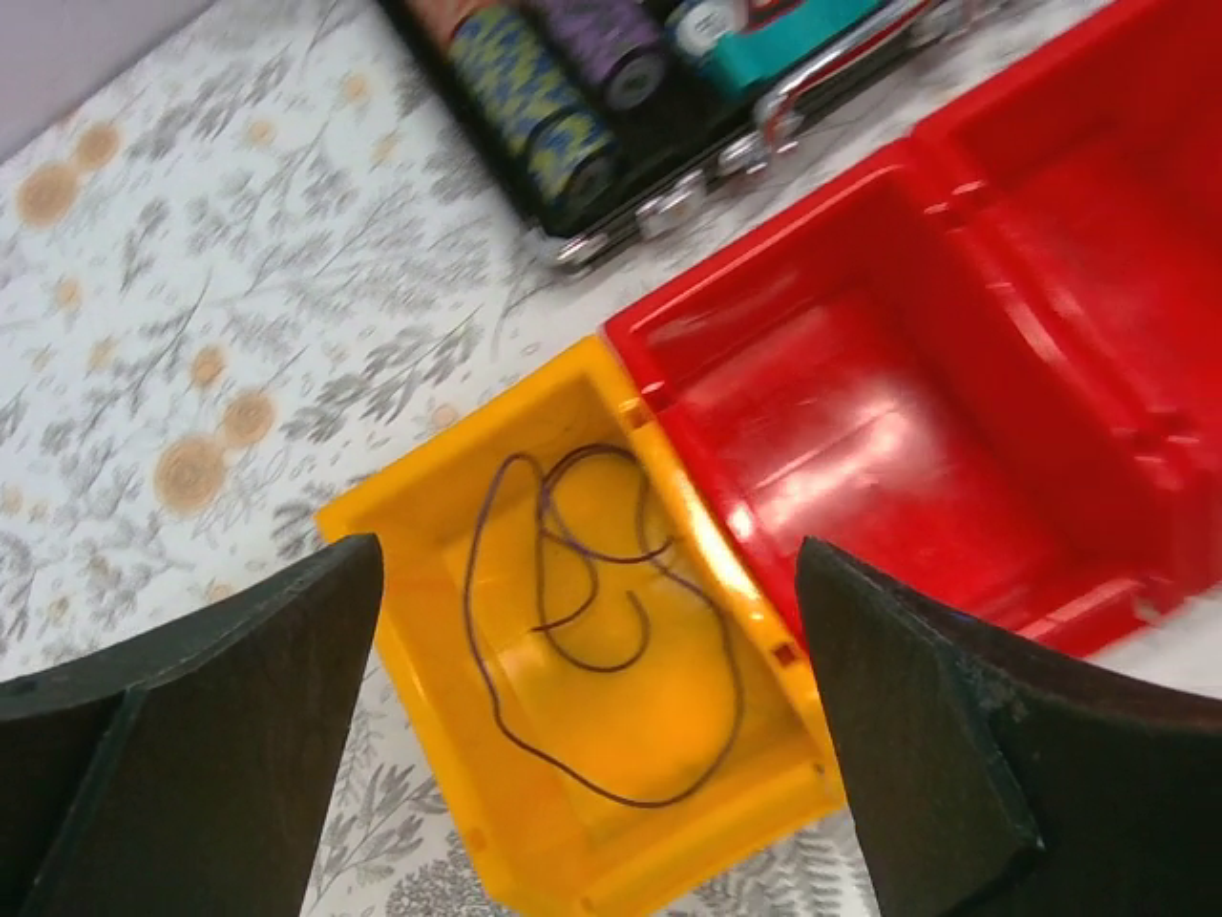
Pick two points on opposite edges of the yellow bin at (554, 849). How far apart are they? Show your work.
Actual size ≈ 17.7 cm
Edges: (452, 429), (704, 879)
Size in the image = √((704 − 452)² + (879 − 429)²) = 516 px
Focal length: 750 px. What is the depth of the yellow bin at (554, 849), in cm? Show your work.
Distance = focal length × actual size / size in the image = 750 × 17.7 / 516 = 25.7 cm
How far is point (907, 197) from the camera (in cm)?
24.5
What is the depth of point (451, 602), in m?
0.31
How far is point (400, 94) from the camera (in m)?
0.39
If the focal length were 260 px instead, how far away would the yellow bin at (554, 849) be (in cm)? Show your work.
Distance = focal length × actual size / size in the image = 260 × 17.7 / 516 = 8.9 cm
